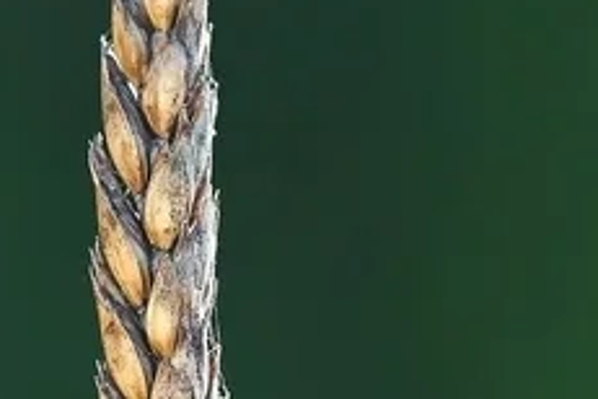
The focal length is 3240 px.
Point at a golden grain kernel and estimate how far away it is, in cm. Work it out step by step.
Position in the image: (117, 231)
Edge pixels: (94, 141), (141, 307)
Size in pixels = sqrt((141 - 94)^2 + (307 - 141)^2) = 173 px
True size: about 1.1 cm
Depth = focal length * true size / size in pixels = 3240 * 1.1 / 173 = 20.6 cm
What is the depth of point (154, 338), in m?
0.208
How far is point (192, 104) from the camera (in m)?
0.206
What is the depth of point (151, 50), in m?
0.205
